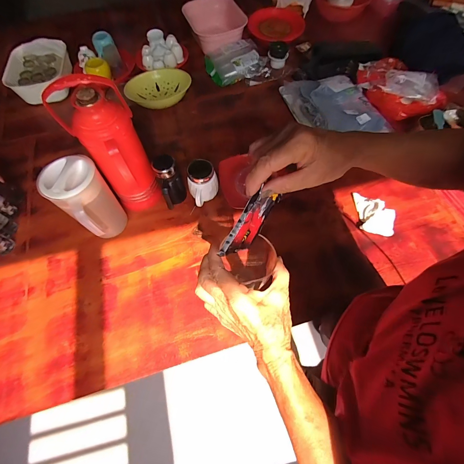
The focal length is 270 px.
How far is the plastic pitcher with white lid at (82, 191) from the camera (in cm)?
70.5
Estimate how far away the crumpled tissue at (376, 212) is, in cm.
77.2
